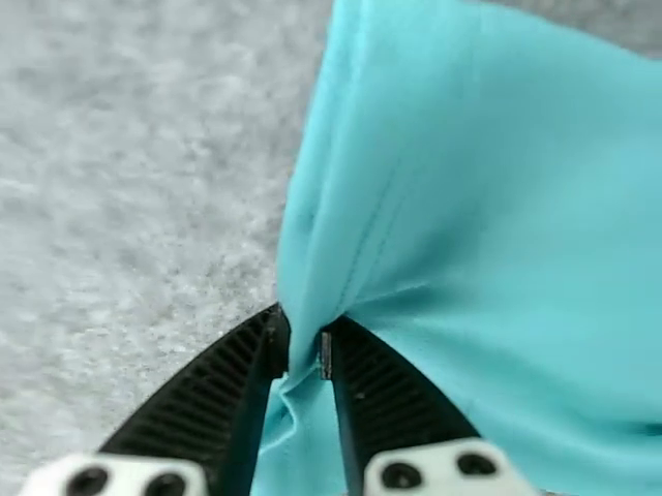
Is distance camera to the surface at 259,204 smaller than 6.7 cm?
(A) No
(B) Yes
A

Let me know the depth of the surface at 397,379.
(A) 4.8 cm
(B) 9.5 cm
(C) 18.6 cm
B

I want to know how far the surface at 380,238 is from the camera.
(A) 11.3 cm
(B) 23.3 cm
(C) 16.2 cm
A

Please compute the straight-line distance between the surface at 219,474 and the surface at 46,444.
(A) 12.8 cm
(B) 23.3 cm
A

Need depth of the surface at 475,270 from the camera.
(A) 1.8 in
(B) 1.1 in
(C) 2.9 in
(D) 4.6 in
D

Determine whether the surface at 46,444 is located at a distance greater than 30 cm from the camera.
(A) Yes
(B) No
B

